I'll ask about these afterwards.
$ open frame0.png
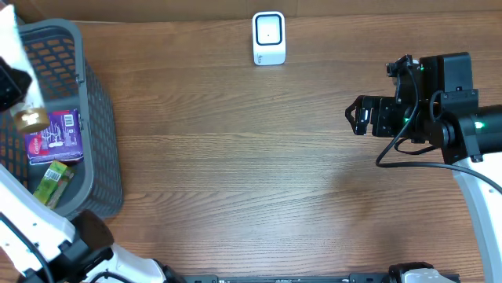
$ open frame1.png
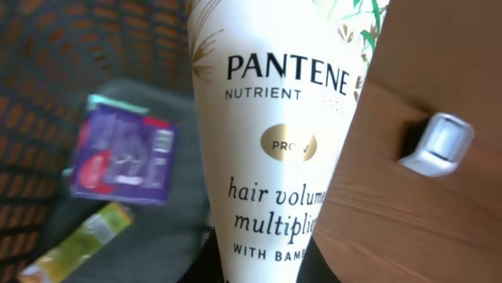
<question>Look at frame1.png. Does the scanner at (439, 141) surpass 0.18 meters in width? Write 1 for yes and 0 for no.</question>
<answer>0</answer>
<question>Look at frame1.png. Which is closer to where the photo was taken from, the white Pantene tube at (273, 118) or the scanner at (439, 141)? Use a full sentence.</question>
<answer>Of the white Pantene tube at (273, 118) and the scanner at (439, 141), the one in front from the camera's view is the white Pantene tube.</answer>
